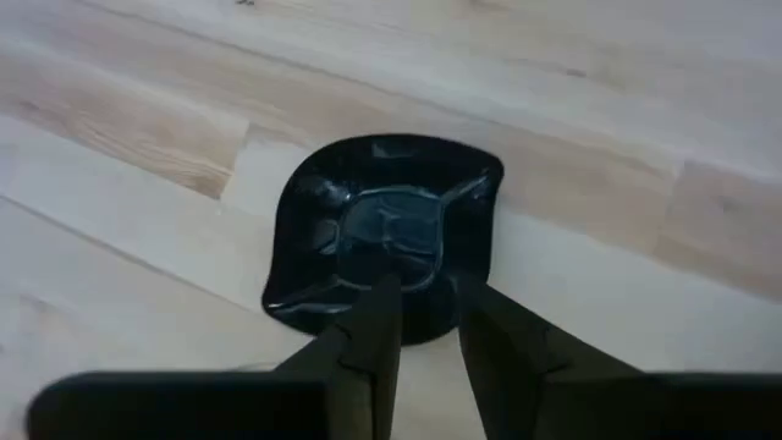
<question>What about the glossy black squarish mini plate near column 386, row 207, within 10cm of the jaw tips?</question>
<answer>Yes.</answer>
